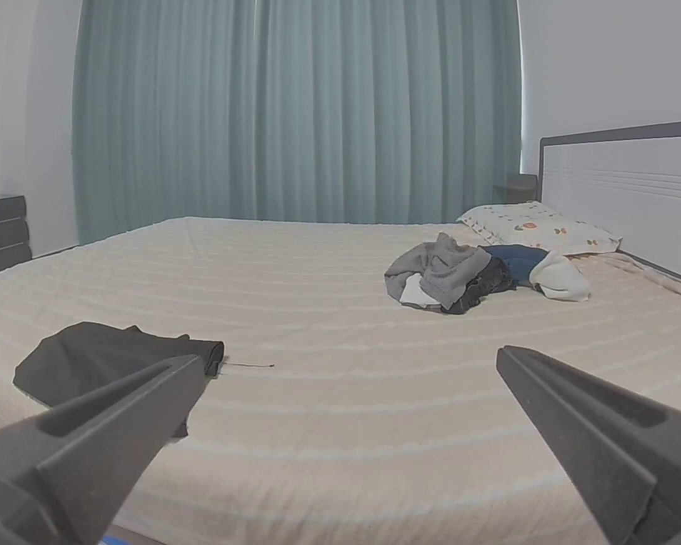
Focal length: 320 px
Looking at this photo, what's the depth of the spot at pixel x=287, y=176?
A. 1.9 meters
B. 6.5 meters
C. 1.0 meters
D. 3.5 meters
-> A
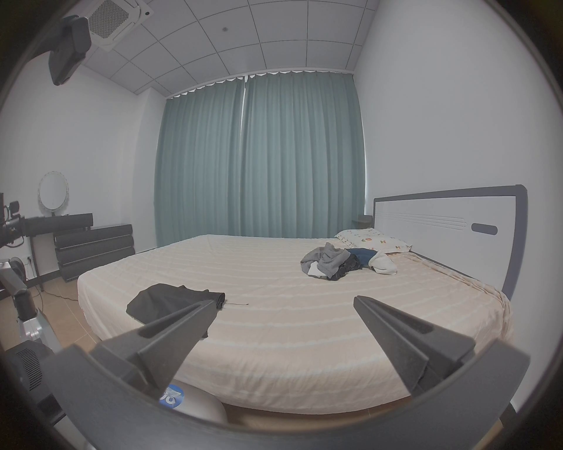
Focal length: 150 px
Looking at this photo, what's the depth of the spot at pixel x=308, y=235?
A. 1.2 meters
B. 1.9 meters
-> B
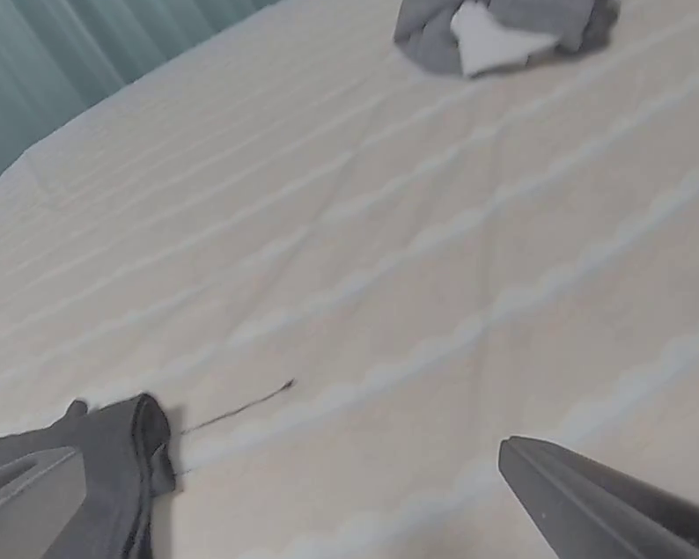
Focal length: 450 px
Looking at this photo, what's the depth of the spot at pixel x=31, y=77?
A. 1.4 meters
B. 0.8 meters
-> A
